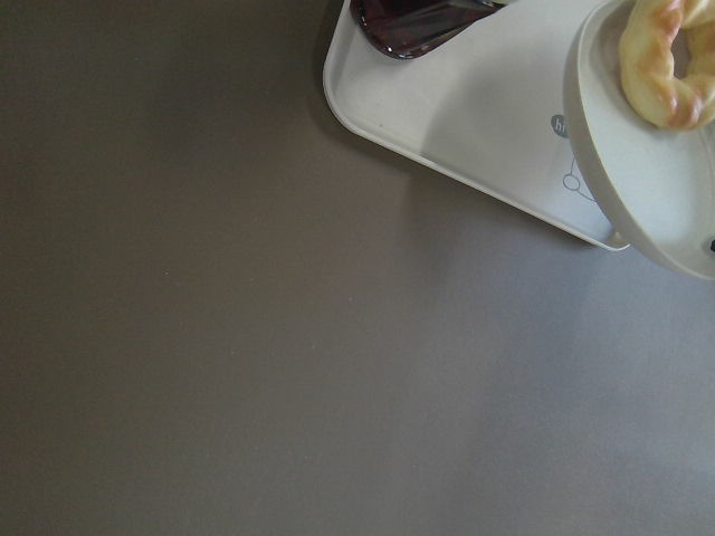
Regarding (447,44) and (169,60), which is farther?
(447,44)

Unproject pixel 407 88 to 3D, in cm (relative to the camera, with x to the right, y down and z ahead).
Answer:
(3.3, -12.3, 34.9)

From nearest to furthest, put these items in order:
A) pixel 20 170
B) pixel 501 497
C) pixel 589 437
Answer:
pixel 20 170 → pixel 501 497 → pixel 589 437

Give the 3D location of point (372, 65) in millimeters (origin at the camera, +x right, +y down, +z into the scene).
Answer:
(9, -133, 337)

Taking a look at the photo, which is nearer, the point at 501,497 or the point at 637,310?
the point at 501,497

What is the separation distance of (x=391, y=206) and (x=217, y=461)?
0.196 m

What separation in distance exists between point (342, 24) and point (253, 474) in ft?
0.928

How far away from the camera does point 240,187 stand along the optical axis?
30.7 centimetres

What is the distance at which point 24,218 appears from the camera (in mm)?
261

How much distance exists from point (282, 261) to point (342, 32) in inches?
5.72

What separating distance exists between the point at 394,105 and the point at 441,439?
9.50 inches

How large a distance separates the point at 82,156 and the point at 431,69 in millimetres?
226

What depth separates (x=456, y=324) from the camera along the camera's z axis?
38.3 centimetres

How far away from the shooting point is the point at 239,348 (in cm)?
31.4

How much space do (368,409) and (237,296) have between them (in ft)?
0.395

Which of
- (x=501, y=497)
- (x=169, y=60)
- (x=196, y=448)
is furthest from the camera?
(x=501, y=497)

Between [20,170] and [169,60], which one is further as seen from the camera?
[169,60]

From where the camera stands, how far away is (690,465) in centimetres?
52.4

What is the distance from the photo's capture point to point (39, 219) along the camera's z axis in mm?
264

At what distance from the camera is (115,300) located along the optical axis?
28.2 centimetres

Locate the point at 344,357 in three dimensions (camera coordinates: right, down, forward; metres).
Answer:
(-0.009, 0.058, 0.345)

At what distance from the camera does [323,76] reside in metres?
0.323

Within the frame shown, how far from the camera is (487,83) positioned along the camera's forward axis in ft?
1.239
